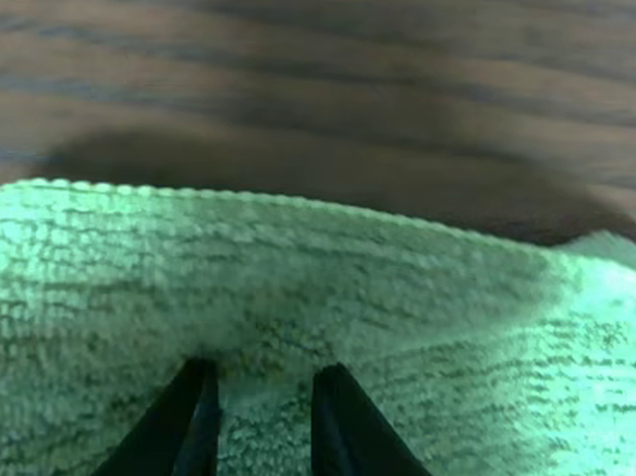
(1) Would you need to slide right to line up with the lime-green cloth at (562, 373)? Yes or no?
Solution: Yes.
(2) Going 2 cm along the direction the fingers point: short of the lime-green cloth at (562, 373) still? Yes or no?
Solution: No.
